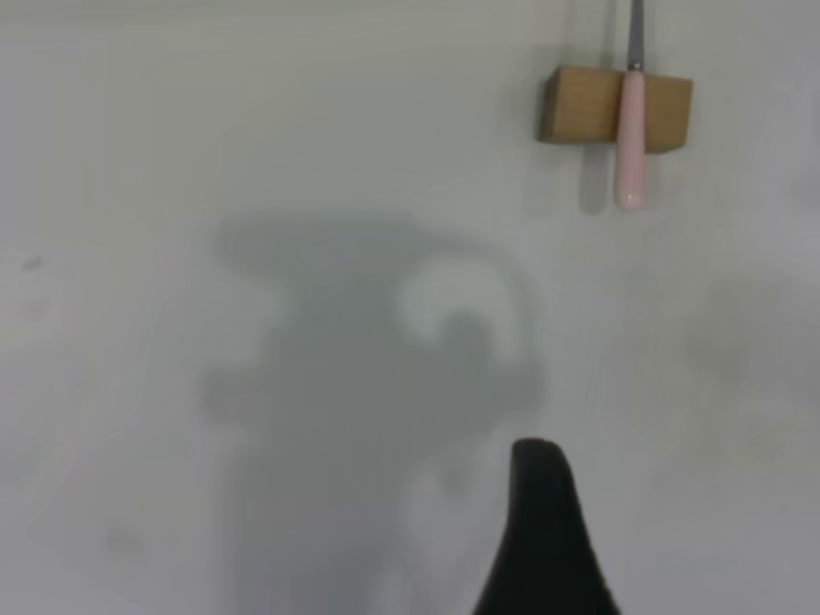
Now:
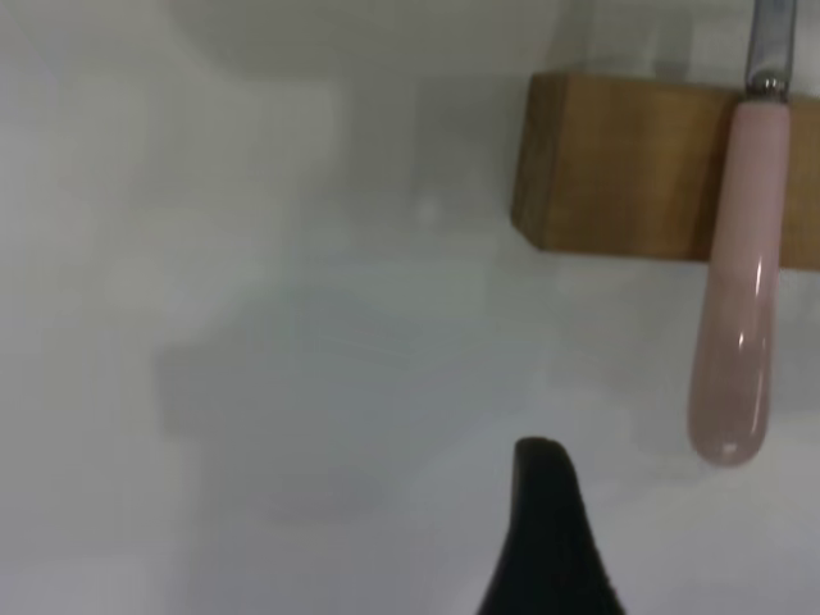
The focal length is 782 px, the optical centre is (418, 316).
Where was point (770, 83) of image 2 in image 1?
[636, 65]
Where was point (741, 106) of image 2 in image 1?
[629, 73]
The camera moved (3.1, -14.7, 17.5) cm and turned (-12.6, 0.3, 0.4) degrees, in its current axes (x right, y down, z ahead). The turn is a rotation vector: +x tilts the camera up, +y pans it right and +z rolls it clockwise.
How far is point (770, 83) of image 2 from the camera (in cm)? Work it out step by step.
In image 1: (636, 65)
Lens distortion: small
Without the rotation = (636, 65) rotated by (12.6, -0.3, -0.4) degrees = (651, -144)
Shift in y = -144 - 83 = -227 px
Pixels from centre = -144 - 316 = -460 px
Depth = (focal length * move down - pixels from centre * move ahead) / shift = (782 * (-14.7) - (-460) * 17.5) / (-227) = (-11495.4 - (-8050)) / (-227) = -3445.4 / (-227) = 15.2 cm
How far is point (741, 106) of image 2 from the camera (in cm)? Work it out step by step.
In image 1: (629, 73)
Lens distortion: small
Without the rotation = (629, 73) rotated by (12.6, -0.3, -0.4) degrees = (643, -134)
Shift in y = -134 - 106 = -240 px
Pixels from centre = -134 - 316 = -450 px
Depth = (focal length * move down - pixels from centre * move ahead) / shift = (782 * (-14.7) - (-450) * 17.5) / (-240) = (-11495.4 - (-7875)) / (-240) = -3620.4 / (-240) = 15.1 cm
